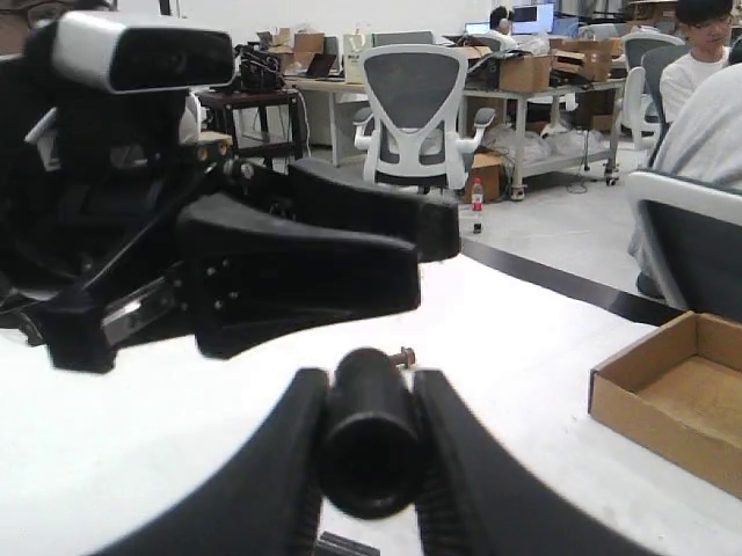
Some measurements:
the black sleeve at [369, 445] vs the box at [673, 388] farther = the box
